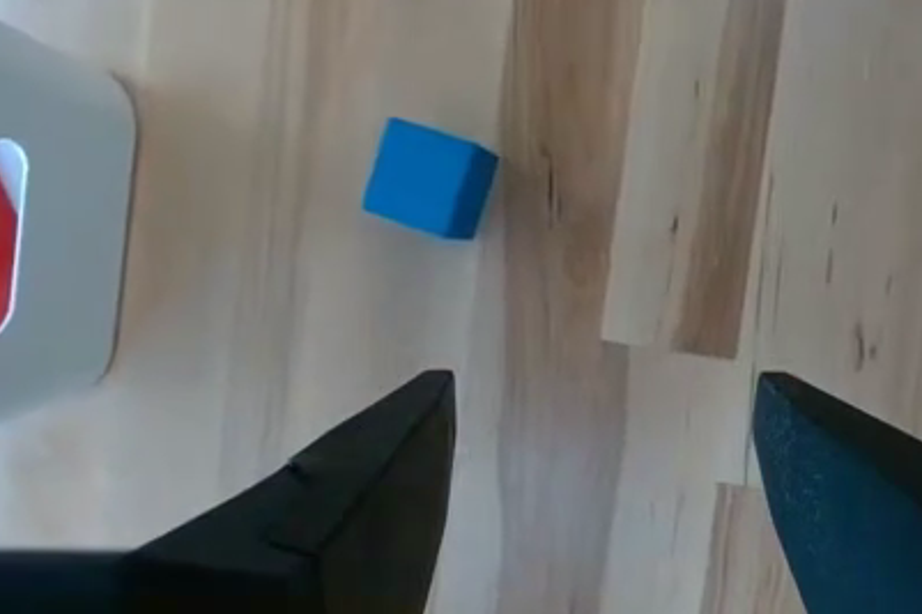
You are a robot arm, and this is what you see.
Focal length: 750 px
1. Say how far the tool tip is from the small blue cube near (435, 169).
about 135 mm
